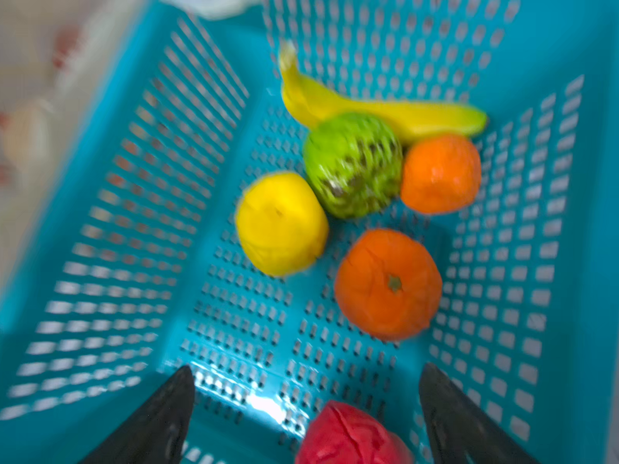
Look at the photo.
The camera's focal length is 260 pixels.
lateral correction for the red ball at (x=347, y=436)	0.023 m right
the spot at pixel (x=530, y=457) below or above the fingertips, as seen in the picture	below
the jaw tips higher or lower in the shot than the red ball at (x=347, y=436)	higher
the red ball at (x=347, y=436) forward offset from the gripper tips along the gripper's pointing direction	0.019 m
